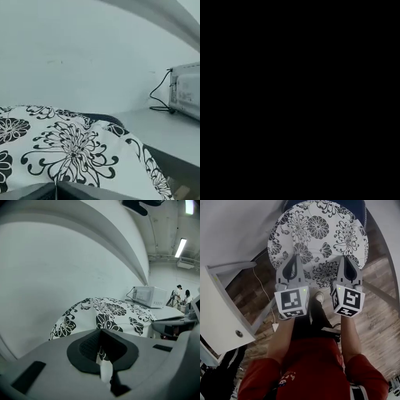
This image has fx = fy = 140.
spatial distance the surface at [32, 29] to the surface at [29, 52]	9 centimeters
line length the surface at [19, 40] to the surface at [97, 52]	33 centimeters
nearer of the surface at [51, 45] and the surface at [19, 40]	The surface at [19, 40]
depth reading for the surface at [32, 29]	42 centimeters
